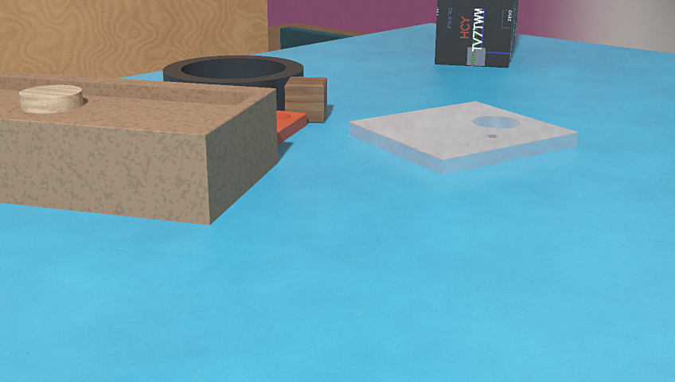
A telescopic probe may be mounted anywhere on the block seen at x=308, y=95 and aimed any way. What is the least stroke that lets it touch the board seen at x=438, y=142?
1.3 inches.

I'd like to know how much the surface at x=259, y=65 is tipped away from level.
90°.

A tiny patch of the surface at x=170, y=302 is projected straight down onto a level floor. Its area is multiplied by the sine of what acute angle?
90°.

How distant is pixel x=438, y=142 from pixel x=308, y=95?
4.3 inches.

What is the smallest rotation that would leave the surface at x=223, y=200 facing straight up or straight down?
90°.

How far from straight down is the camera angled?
70°.

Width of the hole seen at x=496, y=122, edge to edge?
1.2 inches.

